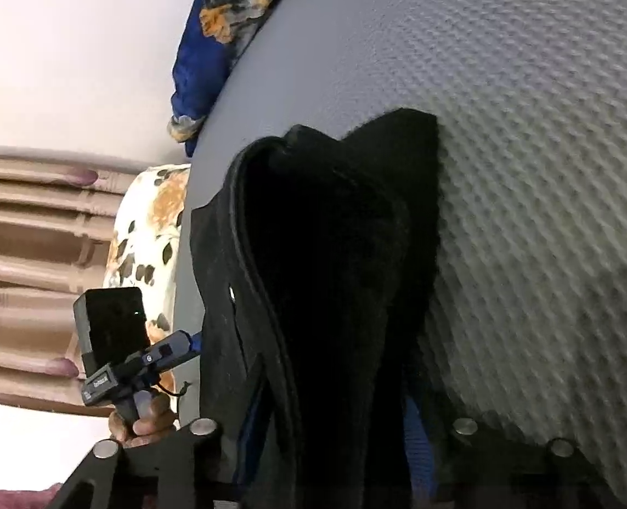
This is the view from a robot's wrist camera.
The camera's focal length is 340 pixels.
<question>Which one's nearer, the spot at [417, 453] or the spot at [478, 203]?</question>
<answer>spot at [417, 453]</answer>
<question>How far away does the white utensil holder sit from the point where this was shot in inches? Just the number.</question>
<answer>no white utensil holder in view</answer>
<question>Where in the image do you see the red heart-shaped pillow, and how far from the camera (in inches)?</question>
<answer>can't see any red heart-shaped pillow</answer>
<question>Find a spotted pillow and give the pixel.</question>
<answer>[146, 237]</answer>
